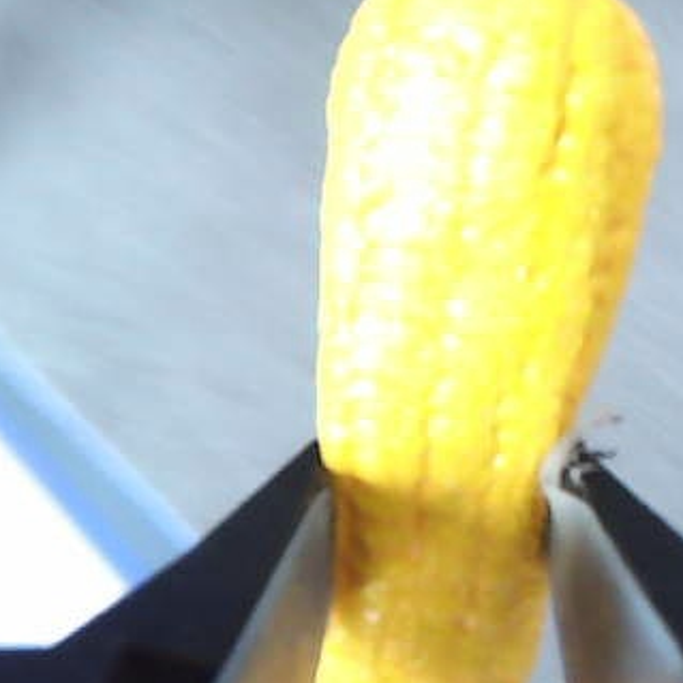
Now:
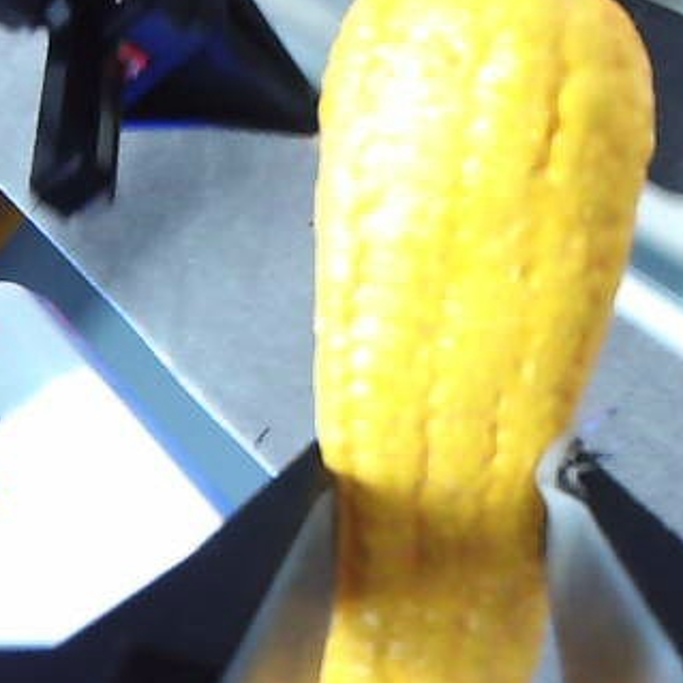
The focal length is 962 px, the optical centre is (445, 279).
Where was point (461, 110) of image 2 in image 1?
moved
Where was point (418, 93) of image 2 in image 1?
moved
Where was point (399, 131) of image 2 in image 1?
moved
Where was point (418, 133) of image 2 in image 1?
moved
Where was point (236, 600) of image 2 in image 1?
on the gripper
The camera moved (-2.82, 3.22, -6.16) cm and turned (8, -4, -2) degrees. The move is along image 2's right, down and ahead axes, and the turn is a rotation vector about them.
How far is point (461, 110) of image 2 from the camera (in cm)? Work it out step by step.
Match in image 1: it moved, so can't triangulate
Depth by eye ~ 10.0 cm
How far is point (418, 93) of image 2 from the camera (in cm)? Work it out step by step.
Match in image 1: it moved, so can't triangulate
Depth by eye ~ 10.1 cm
